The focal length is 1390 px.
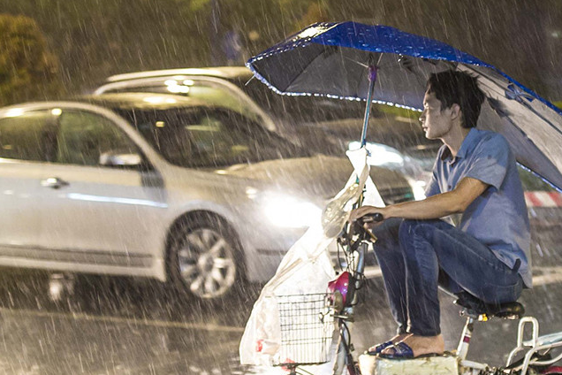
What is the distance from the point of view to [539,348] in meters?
5.82

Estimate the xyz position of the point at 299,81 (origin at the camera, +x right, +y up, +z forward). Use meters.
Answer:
(0.08, 0.49, 6.42)

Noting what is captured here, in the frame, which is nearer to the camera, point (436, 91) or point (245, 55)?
point (436, 91)

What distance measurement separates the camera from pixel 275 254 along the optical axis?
33.3 feet

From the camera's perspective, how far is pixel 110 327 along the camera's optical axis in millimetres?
9714

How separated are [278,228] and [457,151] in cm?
427

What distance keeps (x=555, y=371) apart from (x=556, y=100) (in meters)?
29.6

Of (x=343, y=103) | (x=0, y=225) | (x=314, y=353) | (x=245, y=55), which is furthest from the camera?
(x=245, y=55)

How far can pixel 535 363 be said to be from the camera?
229 inches

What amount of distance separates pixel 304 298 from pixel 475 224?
3.14 feet

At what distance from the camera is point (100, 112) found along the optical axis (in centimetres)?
1118

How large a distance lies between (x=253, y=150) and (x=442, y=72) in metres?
5.34

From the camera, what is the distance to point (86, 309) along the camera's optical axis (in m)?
10.5

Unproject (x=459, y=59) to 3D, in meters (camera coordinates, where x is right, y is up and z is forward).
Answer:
(0.72, 0.52, 5.65)

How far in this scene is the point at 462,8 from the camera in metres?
38.2

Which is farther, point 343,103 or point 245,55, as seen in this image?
point 245,55

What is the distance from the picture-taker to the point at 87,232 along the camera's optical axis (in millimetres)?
10823

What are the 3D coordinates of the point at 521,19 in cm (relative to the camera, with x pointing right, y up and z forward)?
(650, 455, 3780)

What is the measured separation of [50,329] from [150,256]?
124 cm

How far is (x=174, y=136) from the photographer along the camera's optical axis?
11109mm

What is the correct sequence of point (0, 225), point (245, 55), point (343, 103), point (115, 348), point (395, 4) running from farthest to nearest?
point (395, 4) > point (245, 55) > point (343, 103) > point (0, 225) > point (115, 348)

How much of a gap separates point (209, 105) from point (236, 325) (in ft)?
8.50

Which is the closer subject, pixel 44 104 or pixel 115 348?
pixel 115 348
